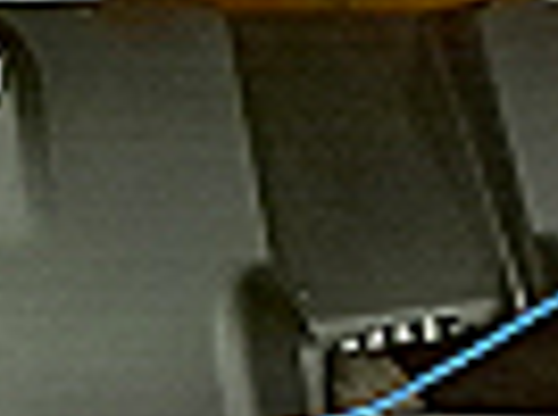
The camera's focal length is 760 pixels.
**Question:** depth from camera for the point at (320, 278)
**Answer:** 48.3 centimetres

**Question:** depth from camera for the point at (528, 4)
**Answer:** 58.2 centimetres

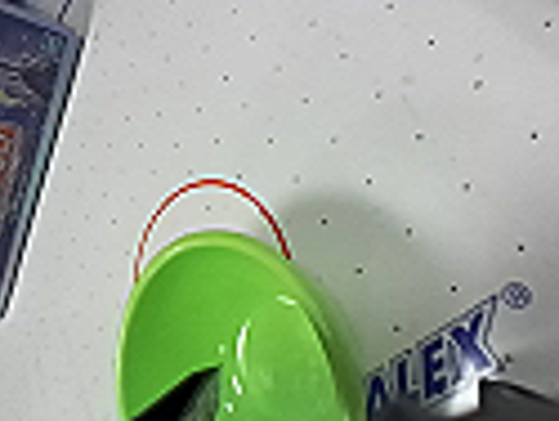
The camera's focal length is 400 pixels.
**Question:** depth from camera for the green bowl @ (230, 338)
**Answer:** 18.0 centimetres

**Question:** depth from camera for the point at (275, 333)
**Answer:** 17.2 centimetres

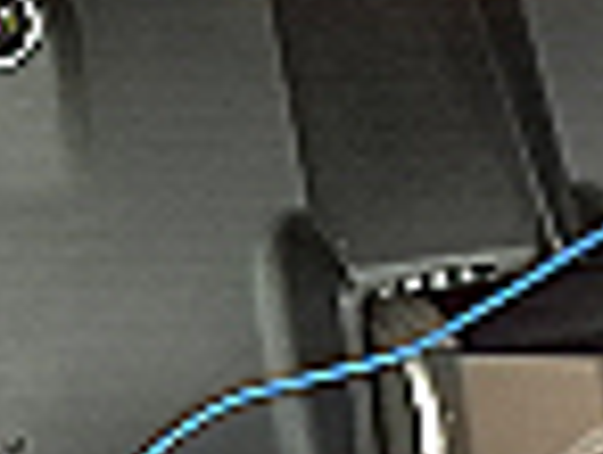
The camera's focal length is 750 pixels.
**Question:** depth from camera for the point at (483, 408)
**Answer:** 33.1 centimetres

**Question:** depth from camera for the point at (565, 61)
**Answer:** 54.0 centimetres

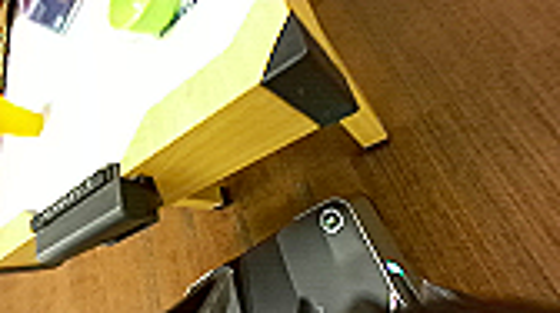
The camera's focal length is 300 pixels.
**Question:** depth from camera for the black cap @ (305, 71)
**Answer:** 27.2 centimetres

**Question:** depth from camera for the point at (165, 131)
**Answer:** 35.1 centimetres

